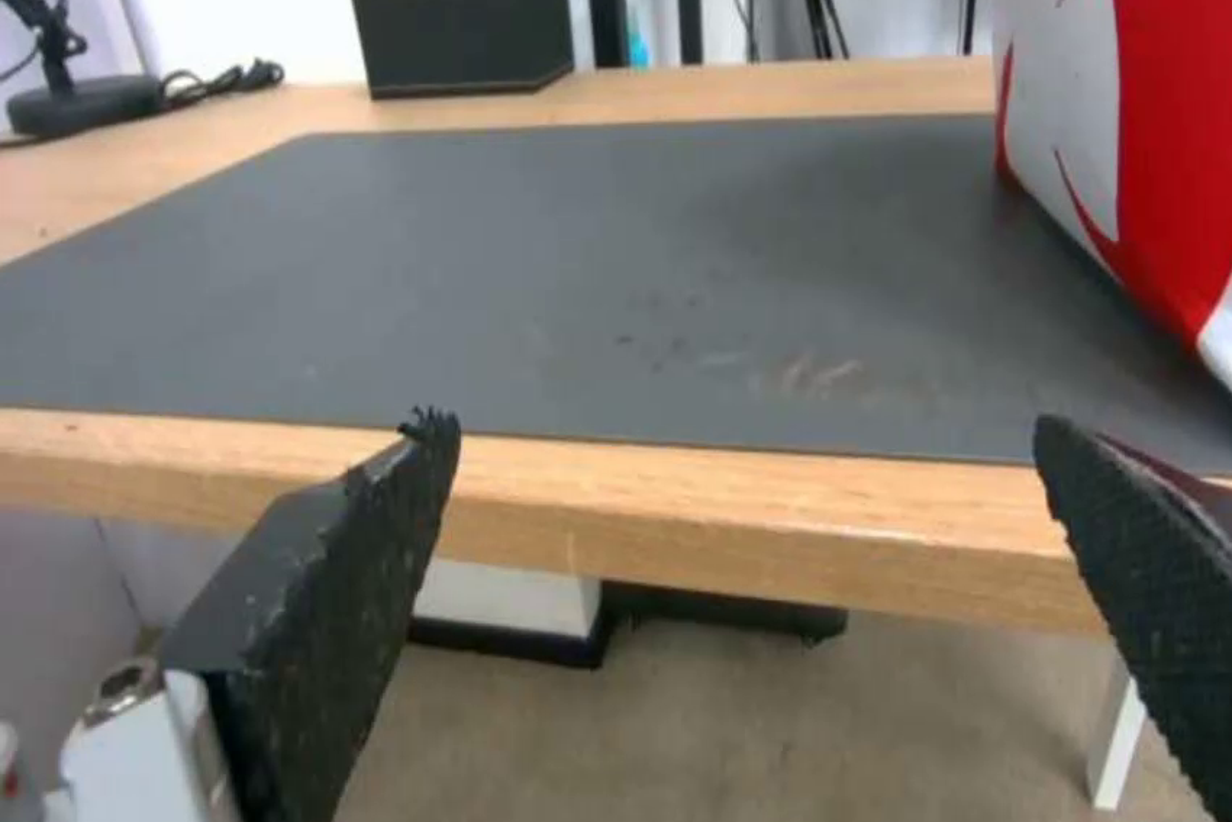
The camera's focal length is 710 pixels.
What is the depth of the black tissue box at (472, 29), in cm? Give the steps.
Real span ~ 22.4 cm
Edge pixels: (360, 40), (568, 20)
Apparent span = sqrt((568 - 360)**2 + (40 - 20)**2) = 209 px
Distance from the camera = focal length * real span / apparent span = 710 * 22.4 / 209 = 76.1 cm
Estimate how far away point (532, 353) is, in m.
0.301
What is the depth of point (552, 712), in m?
1.230
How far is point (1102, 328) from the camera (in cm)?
27.8
